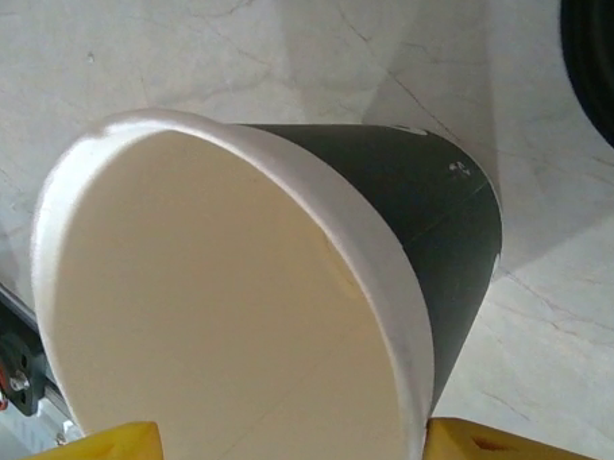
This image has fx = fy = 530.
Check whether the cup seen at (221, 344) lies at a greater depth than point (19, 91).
no
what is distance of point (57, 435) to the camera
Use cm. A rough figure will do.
about 36 cm
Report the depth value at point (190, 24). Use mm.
about 208 mm
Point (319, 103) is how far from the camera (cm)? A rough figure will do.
about 19 cm
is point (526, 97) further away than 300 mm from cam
no
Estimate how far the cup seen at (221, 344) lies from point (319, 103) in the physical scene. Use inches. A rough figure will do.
about 4 in
